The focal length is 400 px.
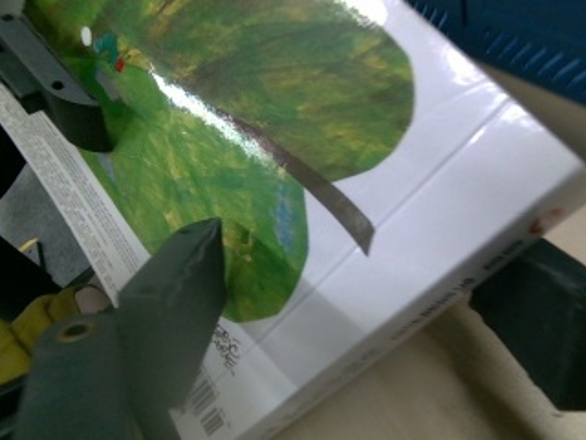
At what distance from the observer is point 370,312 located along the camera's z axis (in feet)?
0.250

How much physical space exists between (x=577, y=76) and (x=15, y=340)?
1.071 feet

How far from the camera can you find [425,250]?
70mm

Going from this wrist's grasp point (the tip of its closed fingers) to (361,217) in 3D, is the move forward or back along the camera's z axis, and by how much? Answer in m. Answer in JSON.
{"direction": "back", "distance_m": 0.034}

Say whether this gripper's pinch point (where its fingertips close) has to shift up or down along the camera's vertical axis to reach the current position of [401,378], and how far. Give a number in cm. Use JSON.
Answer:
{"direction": "down", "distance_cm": 4.4}

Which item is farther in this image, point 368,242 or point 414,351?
point 414,351

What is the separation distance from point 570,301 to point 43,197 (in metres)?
1.930

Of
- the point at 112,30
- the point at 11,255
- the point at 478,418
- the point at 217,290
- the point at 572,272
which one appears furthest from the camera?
the point at 11,255

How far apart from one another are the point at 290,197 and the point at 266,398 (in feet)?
0.173

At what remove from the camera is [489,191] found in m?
0.065

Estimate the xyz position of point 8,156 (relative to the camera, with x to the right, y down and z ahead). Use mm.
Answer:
(-940, -209, 1366)

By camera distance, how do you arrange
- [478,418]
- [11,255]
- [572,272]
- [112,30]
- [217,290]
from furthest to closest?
[11,255]
[112,30]
[478,418]
[217,290]
[572,272]

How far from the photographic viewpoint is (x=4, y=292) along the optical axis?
42.6cm

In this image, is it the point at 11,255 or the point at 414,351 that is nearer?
the point at 414,351

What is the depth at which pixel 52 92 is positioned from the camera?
0.107 meters

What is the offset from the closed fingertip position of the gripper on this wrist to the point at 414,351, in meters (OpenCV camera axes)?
(0.024, 0.036, 0.016)

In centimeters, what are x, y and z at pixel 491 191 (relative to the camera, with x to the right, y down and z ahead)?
(3.3, -0.5, 6.4)

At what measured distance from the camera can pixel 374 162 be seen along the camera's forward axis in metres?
0.077

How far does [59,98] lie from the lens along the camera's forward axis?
0.350 feet

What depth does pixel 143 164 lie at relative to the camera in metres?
0.125

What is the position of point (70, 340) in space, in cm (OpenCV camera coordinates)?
(-3.0, 1.7, 5.6)

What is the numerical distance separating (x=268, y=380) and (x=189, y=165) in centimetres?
6.2

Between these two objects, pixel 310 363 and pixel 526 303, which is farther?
pixel 310 363

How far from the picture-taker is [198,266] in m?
0.077

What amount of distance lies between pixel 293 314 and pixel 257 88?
54 mm

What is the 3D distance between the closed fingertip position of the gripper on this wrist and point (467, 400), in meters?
0.059
